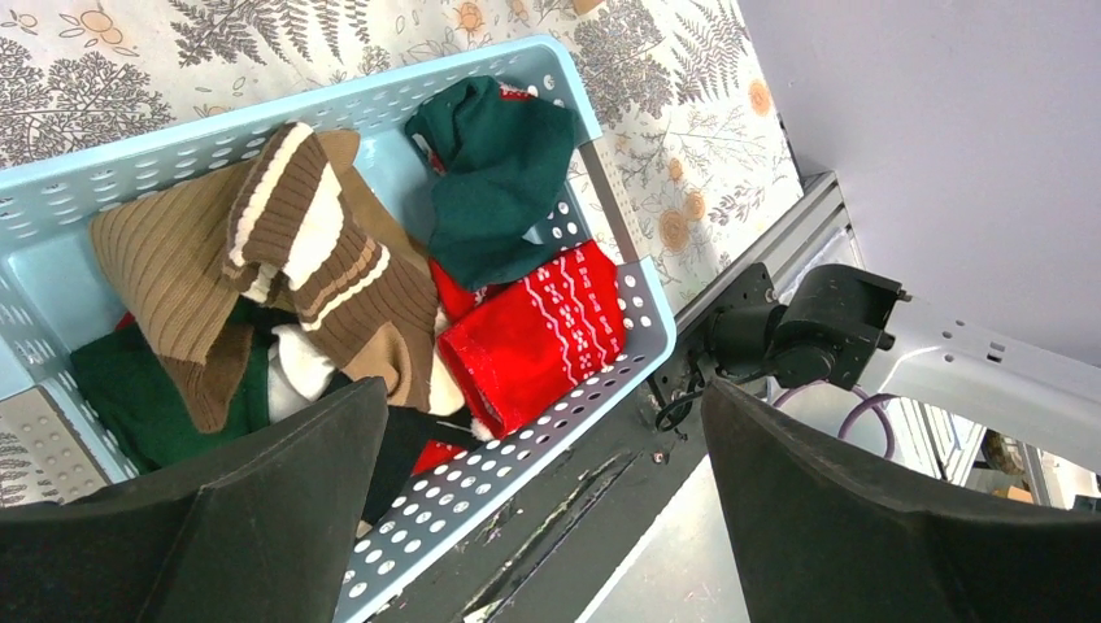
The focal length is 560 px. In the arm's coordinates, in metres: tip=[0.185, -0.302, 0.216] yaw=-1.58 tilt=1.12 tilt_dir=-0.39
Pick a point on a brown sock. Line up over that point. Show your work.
Brown sock: at (308, 258)
Where the gripper would land: (323, 382)
Error right in the picture ≈ -0.035 m
Error up in the picture ≈ 0.049 m
Picture right, in the arm's axes = (cos(yaw), sin(yaw)) = (cos(-1.58), sin(-1.58)) = (-0.009, -1.000)
Picture up, in the arm's axes = (-sin(yaw), cos(yaw)) = (1.000, -0.009)
Move = error right × picture right + error up × picture up = -0.035 × (-0.009, -1.000) + 0.049 × (1.000, -0.009) = (0.049, 0.035) m
New position = tip + move = (0.185, -0.302) + (0.049, 0.035) = (0.234, -0.267) m
Length of the move = √(0.049² + 0.035²) = 0.060 m
Already lined up (within 0.02 m)? 0.060 ≥ 0.02, so no
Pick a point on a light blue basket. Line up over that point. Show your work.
Light blue basket: at (62, 310)
Where the gripper would land: (323, 382)
Error right in the picture ≈ -0.113 m
Error up in the picture ≈ 0.031 m
Picture right, in the arm's axes = (cos(yaw), sin(yaw)) = (cos(-1.58), sin(-1.58)) = (-0.009, -1.000)
Picture up, in the arm's axes = (-sin(yaw), cos(yaw)) = (1.000, -0.009)
Move = error right × picture right + error up × picture up = -0.113 × (-0.009, -1.000) + 0.031 × (1.000, -0.009) = (0.032, 0.113) m
New position = tip + move = (0.185, -0.302) + (0.032, 0.113) = (0.217, -0.189) m
Length of the move = √(0.032² + 0.113²) = 0.117 m
Already lined up (within 0.02 m)? 0.117 ≥ 0.02, so no
